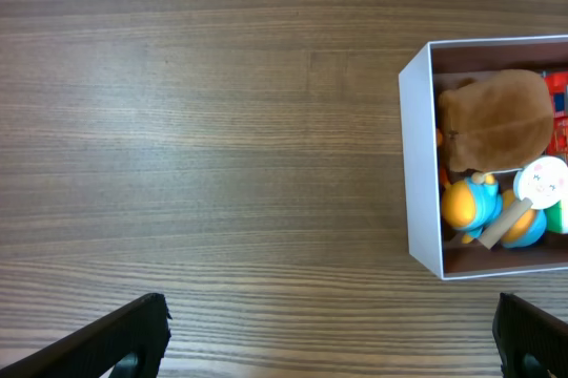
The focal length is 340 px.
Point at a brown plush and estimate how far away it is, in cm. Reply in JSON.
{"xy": [497, 113], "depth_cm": 28.7}
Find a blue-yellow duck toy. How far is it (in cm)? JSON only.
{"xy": [473, 203], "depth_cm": 31.5}
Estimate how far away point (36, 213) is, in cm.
34.1
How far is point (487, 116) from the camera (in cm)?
28.9
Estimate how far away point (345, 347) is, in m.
0.366
